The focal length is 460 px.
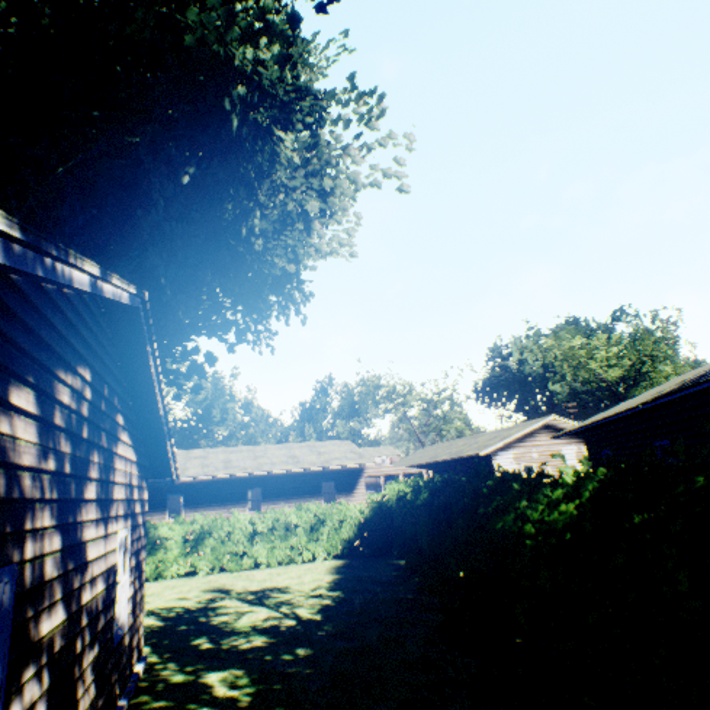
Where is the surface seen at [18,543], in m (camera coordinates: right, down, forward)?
(-2.66, 1.49, 3.51)

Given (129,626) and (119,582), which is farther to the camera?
(129,626)

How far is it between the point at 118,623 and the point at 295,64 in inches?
425

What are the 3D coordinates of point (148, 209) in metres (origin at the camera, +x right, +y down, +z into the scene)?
(-6.29, -4.42, 13.48)

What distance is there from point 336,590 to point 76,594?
1121 centimetres

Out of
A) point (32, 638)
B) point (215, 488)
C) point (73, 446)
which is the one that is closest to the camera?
point (32, 638)

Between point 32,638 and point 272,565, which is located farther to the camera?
point 272,565

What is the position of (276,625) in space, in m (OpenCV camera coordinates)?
(-1.95, 6.54, 11.41)

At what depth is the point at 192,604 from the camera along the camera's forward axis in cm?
1424

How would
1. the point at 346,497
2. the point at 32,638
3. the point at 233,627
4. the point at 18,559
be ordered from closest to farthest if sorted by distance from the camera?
the point at 18,559 → the point at 32,638 → the point at 233,627 → the point at 346,497

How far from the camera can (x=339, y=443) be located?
122 ft

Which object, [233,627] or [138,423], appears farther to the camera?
[233,627]

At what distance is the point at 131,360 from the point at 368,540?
55.9ft

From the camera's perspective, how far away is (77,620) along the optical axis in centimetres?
502

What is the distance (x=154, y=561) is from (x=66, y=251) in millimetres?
19905

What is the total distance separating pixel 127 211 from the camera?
1292cm

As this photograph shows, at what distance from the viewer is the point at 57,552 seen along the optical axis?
4389 mm

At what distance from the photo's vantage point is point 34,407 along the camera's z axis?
3.83 metres

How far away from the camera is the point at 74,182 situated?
12.3 metres

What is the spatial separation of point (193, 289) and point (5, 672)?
9.34m

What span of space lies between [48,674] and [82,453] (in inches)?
83.0

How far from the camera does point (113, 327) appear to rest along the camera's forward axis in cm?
663

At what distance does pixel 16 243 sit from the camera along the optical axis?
2.28m
